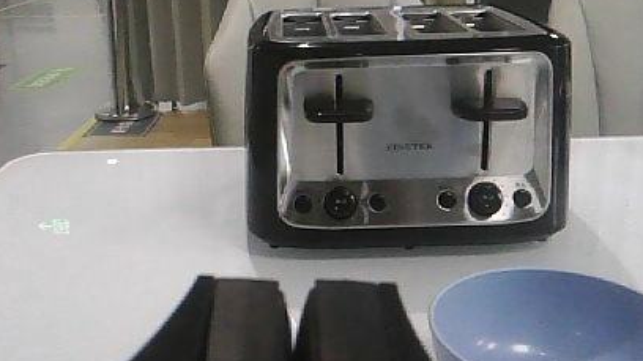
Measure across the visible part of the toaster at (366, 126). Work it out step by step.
Real span ~ 24.7 cm
Endpoints: (246, 129), (568, 123)
Span in the image = sqrt((568 - 246)**2 + (129 - 123)**2) = 322 px
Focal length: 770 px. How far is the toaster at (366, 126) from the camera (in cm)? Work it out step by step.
Depth = focal length * real span / span in the image = 770 * 24.7 / 322 = 59.1 cm
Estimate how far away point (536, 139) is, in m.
0.594
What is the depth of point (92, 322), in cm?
52.6
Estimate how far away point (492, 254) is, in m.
0.611
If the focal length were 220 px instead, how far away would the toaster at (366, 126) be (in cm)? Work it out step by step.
Depth = focal length * real span / span in the image = 220 * 24.7 / 322 = 16.9 cm
